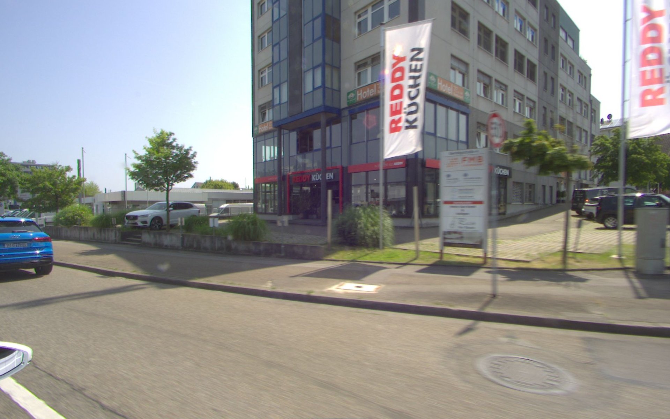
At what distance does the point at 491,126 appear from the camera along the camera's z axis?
5.54 meters

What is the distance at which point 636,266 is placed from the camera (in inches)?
308

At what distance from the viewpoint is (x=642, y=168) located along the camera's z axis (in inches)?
1046

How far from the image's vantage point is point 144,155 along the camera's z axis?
15522 mm

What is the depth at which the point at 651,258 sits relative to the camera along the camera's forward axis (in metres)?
7.28

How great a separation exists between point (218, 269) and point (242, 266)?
25.1 inches

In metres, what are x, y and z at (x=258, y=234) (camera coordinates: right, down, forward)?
(-2.77, 0.64, 12.40)

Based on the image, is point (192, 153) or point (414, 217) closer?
point (192, 153)

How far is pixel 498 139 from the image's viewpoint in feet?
18.9

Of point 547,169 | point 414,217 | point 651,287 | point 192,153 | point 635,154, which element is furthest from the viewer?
point 635,154

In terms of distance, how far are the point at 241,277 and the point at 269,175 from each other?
22.8 meters

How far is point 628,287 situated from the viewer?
6.19 m

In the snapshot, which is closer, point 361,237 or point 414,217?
point 361,237

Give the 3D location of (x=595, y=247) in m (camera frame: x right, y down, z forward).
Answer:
(8.39, 0.96, 11.06)

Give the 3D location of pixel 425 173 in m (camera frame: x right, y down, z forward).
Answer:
(4.96, -2.24, 18.91)

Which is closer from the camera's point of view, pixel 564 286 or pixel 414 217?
pixel 564 286

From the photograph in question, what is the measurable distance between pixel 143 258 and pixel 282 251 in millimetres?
4523

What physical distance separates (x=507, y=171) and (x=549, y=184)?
1017 cm

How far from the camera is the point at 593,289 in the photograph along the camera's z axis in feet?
20.3

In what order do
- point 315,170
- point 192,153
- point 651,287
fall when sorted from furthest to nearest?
point 315,170, point 192,153, point 651,287

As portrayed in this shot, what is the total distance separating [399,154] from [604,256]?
6119 mm

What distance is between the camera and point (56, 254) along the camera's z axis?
29.2ft

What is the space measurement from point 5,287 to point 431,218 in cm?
1770
